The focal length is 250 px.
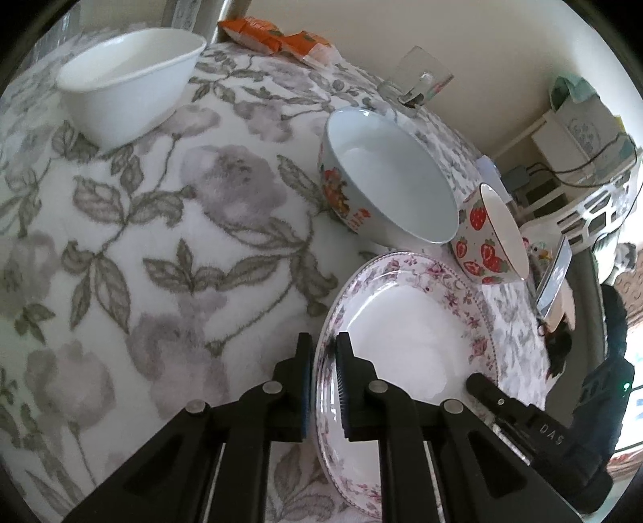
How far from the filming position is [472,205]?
0.20 meters

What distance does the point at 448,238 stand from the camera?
0.14m

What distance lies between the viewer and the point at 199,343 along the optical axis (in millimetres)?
108

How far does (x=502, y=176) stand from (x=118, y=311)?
2.059 ft

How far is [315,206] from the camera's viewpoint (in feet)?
0.55

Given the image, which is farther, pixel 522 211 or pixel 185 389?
pixel 522 211

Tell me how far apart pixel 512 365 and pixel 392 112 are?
1.299 ft

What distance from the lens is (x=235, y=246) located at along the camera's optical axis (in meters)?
0.13

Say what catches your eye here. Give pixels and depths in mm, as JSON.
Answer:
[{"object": "floral plate", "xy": [406, 334], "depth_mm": 164}, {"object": "tablecloth", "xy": [169, 258], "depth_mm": 113}]

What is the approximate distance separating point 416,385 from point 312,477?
0.10 m

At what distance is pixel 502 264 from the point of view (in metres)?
0.18

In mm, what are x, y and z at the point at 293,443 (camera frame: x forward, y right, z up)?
(110, -14, -89)

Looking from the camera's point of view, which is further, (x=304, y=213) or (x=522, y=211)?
(x=522, y=211)

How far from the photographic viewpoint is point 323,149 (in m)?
0.12

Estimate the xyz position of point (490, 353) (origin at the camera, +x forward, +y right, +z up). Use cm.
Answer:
(17.7, 15.5, -7.0)

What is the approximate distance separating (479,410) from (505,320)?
0.16 meters

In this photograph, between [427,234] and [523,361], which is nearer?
[427,234]

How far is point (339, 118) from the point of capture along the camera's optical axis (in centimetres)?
14.0
